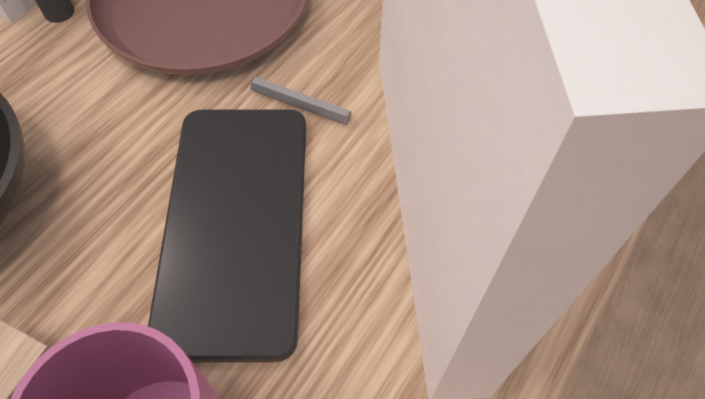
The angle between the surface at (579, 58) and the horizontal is 0 deg.
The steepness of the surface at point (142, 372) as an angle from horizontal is 90 deg.
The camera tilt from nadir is 31 deg.
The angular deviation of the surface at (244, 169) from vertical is 90 deg.
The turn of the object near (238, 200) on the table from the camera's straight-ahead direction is 1 deg.
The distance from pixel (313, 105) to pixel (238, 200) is 7.7 centimetres.
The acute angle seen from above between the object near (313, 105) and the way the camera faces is 66 deg.
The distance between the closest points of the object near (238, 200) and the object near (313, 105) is 0.5 centimetres.
